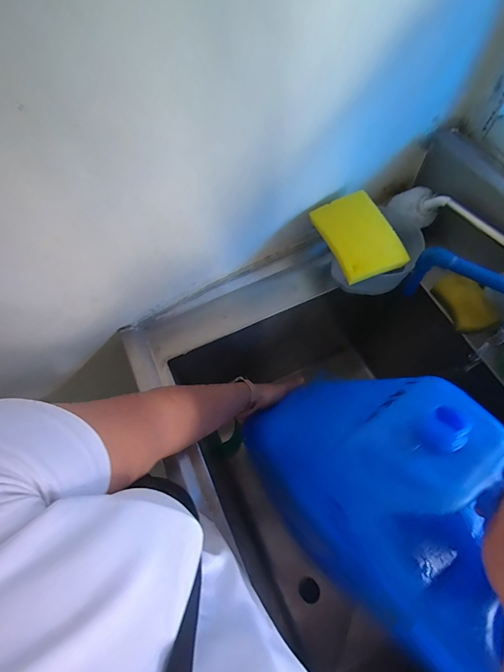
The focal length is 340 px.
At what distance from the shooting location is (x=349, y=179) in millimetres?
577

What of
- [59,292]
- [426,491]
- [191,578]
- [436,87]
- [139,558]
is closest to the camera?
[139,558]

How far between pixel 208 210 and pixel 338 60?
0.23m

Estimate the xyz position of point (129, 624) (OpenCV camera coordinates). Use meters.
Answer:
(-0.064, 0.151, 0.179)

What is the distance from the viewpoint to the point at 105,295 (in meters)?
0.51

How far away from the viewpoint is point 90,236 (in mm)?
411

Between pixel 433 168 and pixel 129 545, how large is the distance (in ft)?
2.21

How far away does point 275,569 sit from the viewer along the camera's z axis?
0.76m

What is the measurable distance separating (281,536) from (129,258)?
0.69 meters

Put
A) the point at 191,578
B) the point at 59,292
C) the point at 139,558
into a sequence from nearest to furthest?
the point at 139,558
the point at 191,578
the point at 59,292

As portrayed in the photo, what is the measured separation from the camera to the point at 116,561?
195 millimetres

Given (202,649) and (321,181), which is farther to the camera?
(321,181)

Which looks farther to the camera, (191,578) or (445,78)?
(445,78)

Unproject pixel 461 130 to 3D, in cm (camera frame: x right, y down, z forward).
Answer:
(36.8, -36.1, 60.3)

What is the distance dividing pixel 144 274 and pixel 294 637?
2.603 ft

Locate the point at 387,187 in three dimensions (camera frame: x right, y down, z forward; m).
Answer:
(0.260, -0.286, 0.659)

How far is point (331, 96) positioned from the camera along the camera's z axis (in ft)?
1.40

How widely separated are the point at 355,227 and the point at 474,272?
180 millimetres

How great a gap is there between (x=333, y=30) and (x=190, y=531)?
49.9 centimetres

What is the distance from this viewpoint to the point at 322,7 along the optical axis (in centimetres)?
34.3

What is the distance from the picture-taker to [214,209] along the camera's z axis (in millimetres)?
483

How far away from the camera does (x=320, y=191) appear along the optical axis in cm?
55.8

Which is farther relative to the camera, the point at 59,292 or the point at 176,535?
the point at 59,292
